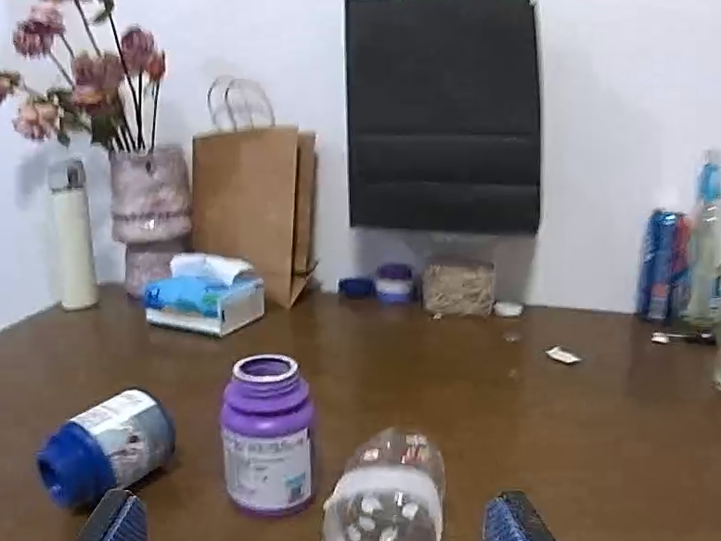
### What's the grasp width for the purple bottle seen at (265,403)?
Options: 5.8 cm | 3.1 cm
5.8 cm

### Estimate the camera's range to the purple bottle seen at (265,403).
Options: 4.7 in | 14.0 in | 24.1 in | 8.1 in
14.0 in

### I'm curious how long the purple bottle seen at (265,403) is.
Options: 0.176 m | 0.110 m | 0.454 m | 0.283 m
0.110 m

